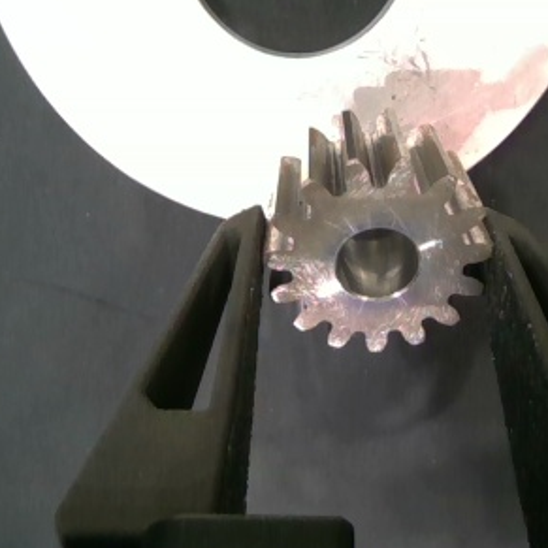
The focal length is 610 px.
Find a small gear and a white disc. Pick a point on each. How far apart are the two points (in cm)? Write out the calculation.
Small gear: pixel (379, 238), depth ≈ 11.6 cm
White disc: pixel (194, 106), depth ≈ 14.9 cm
Offset in the image plane ≈ 5.3 cm
Depth offset = 14.9 - 11.6 = 3.3 cm
Straight-line distance = √(offset in the image plane² + depth offset²) = √(5.3² + 3.3²) = 6.2 cm
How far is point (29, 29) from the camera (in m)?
0.139
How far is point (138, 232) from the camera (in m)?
0.168
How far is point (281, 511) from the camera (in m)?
0.221
